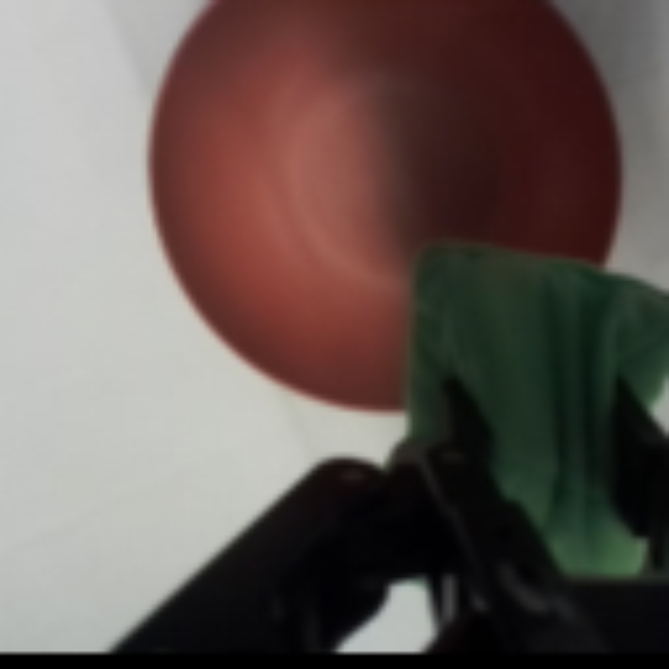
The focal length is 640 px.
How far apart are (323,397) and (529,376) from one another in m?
0.140

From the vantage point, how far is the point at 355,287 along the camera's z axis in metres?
0.307

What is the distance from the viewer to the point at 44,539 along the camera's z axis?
406 mm

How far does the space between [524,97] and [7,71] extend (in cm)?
23.6

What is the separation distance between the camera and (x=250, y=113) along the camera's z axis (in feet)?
0.924

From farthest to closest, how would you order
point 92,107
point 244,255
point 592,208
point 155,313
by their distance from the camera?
point 155,313, point 92,107, point 244,255, point 592,208

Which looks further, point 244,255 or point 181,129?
point 244,255

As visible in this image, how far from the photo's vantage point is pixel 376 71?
0.277 m

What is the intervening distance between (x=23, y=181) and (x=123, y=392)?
11.5cm

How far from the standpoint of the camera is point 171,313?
340mm

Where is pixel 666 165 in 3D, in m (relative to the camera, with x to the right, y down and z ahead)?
(0.146, -0.075, 0.263)

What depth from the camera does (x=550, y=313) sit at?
14.4cm

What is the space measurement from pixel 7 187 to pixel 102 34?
0.296 feet

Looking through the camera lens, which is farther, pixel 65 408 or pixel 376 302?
pixel 65 408

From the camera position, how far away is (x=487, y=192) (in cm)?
28.1

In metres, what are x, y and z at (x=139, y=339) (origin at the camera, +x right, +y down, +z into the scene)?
(-0.099, 0.003, 0.349)

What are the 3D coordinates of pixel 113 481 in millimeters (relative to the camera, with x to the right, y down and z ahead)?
(-122, 83, 382)

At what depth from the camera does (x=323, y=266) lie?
307 mm

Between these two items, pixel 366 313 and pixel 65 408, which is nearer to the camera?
pixel 366 313

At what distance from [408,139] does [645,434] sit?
0.197 meters

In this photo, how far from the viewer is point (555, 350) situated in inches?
5.56

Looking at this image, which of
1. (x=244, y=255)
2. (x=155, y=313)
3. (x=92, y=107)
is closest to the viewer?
(x=244, y=255)

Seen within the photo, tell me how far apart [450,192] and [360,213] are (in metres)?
0.043
